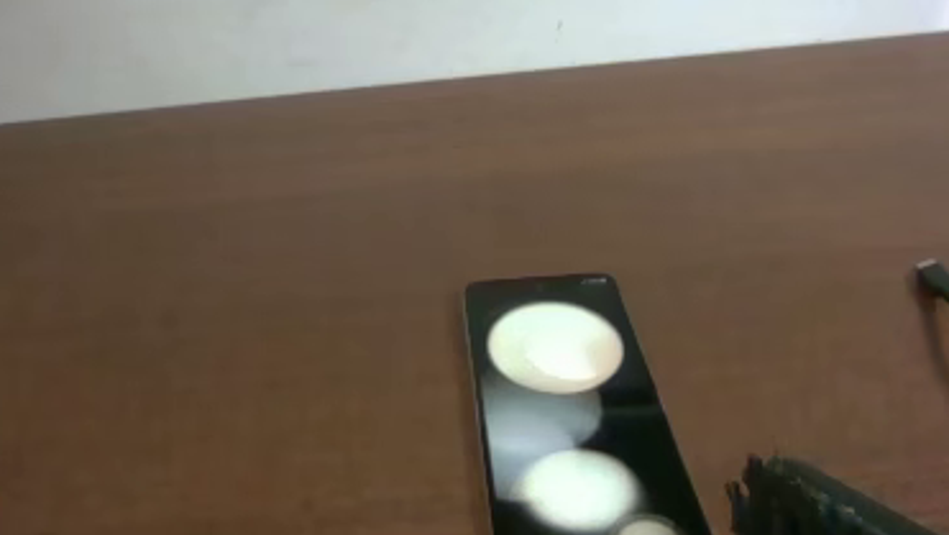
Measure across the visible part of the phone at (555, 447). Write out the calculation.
Real size ≈ 7.0 cm
Opposite edges: (484, 457), (672, 432)
Apparent size = sqrt((672 - 484)^2 + (457 - 432)^2) = 190 px
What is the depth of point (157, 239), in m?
0.468
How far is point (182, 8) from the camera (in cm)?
59.0
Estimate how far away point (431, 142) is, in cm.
53.5
